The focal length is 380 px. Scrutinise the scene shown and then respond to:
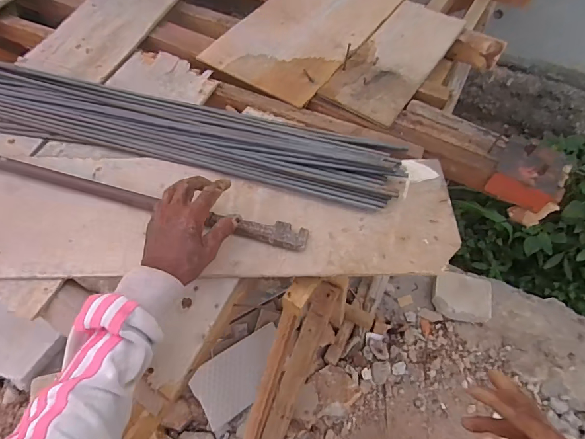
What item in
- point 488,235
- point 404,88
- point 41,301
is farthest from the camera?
point 488,235

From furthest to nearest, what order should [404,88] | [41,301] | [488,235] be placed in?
1. [488,235]
2. [404,88]
3. [41,301]

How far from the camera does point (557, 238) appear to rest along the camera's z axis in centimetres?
162.1

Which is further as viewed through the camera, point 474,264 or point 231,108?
point 474,264

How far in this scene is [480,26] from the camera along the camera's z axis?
1.337 m

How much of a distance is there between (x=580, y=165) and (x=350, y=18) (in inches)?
49.66

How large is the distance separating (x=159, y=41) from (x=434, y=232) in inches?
26.06

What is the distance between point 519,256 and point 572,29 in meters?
0.972

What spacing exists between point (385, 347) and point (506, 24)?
54.27 inches

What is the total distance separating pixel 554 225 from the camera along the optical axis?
1.598 m

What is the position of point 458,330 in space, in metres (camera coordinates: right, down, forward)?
(0.635, 0.423, 1.452)

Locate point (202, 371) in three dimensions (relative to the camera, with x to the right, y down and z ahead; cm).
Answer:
(-29.3, 49.7, 125.4)

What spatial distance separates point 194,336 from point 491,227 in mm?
1803

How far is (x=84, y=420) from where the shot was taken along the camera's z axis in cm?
33.0

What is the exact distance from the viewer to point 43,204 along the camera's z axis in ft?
1.940

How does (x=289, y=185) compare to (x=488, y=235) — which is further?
(x=488, y=235)

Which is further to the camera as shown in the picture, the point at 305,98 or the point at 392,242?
the point at 305,98

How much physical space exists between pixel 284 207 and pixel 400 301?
3.697 ft

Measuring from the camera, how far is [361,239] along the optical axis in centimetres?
55.0

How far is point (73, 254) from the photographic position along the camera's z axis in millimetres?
543

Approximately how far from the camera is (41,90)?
0.719m

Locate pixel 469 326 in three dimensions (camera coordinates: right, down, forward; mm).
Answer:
(679, 409, 1455)

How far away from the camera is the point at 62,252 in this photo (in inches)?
21.43
